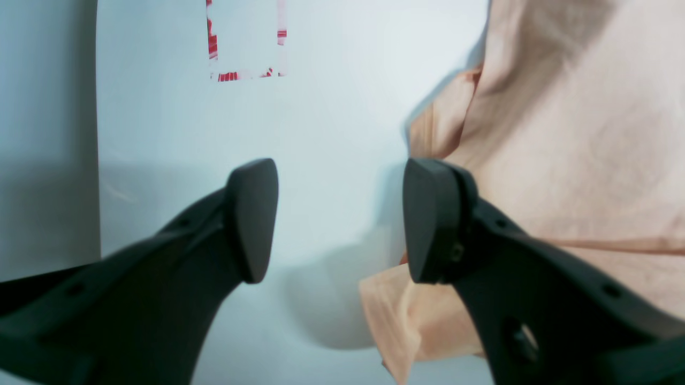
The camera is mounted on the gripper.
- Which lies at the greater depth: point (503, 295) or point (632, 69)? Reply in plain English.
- Of point (503, 295) and point (632, 69), the one farther from the camera is point (632, 69).
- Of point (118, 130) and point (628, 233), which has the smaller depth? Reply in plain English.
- Comparing point (118, 130) with point (628, 233), the nearer to the camera is point (628, 233).
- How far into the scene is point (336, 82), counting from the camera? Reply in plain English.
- The depth at point (336, 82) is 10.6 in.
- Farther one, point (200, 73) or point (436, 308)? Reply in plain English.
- Given point (200, 73) and point (436, 308), the farther one from the lens is point (200, 73).
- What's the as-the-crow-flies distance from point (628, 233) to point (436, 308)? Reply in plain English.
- The real-world distance between point (628, 233) and point (436, 308) is approximately 6.1 in.
